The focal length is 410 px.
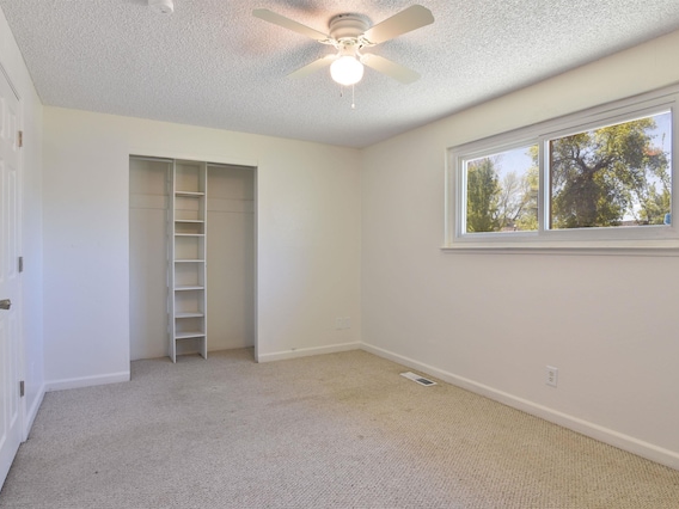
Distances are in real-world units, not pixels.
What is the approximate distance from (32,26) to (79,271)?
78.7 inches

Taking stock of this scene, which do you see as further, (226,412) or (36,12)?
(226,412)

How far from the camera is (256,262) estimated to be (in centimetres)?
435

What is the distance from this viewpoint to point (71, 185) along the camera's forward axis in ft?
11.6

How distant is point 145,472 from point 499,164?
3.21 m

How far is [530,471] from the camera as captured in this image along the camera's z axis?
2.15m

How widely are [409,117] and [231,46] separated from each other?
70.0 inches

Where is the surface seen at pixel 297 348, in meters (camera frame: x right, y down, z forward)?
(-0.46, 1.03, 4.52)

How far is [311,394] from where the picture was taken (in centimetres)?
331

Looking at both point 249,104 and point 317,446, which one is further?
point 249,104

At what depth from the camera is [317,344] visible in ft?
15.2

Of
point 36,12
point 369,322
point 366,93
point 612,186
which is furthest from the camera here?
point 369,322

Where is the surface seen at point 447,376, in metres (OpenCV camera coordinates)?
(0.95, 1.08, 3.60)

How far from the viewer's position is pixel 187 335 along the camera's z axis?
429 centimetres

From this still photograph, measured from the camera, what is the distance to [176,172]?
14.7 ft

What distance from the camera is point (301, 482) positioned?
2.09m

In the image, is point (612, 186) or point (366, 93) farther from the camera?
point (366, 93)

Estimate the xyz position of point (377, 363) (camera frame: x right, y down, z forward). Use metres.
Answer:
(0.39, 1.11, 4.19)

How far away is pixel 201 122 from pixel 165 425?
8.63 ft

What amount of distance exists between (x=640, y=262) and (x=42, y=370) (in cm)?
430

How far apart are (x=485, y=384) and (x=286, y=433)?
1.64m

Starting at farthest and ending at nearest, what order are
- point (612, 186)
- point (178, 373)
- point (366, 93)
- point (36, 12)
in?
point (178, 373), point (366, 93), point (612, 186), point (36, 12)

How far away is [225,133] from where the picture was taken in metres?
4.16
